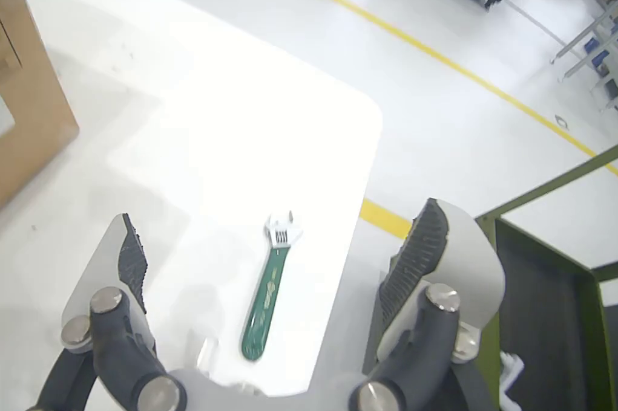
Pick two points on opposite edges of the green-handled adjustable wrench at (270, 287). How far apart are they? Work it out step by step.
Actual size ≈ 15.6 cm
Edge pixels: (255, 361), (286, 211)
Size in the image = √((286 − 255)² + (361 − 211)²) = 153 px
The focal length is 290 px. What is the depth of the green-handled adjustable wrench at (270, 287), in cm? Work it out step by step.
Distance = focal length × actual size / size in the image = 290 × 15.6 / 153 = 29.6 cm
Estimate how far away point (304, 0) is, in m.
1.71
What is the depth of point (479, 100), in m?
1.78
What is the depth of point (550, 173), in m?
1.67
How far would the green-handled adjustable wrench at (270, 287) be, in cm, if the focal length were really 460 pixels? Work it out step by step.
Distance = focal length × actual size / size in the image = 460 × 15.6 / 153 = 46.9 cm
